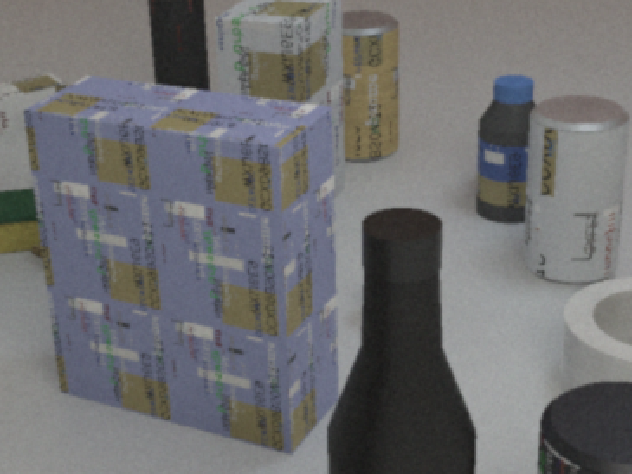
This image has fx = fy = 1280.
the bottle at (x=504, y=151) depth from viewpoint	99.5 centimeters
depth of the can at (x=179, y=35)	119.4 centimeters
lens-to-surface at (x=201, y=132) distance	68.3 centimeters
nearer of the surface at (x=625, y=267) and the surface at (x=409, y=92)	the surface at (x=625, y=267)
